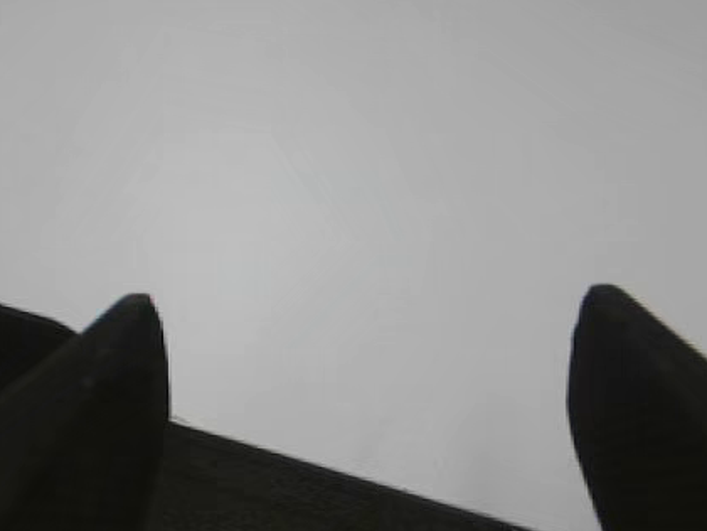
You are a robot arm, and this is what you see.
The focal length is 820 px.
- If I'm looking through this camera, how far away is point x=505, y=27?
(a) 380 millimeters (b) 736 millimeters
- (a)
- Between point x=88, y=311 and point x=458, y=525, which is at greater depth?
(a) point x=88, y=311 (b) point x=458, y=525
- (b)
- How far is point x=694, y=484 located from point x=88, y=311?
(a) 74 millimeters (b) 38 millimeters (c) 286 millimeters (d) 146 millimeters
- (c)
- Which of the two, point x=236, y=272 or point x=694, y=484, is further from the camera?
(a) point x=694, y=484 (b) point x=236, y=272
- (b)
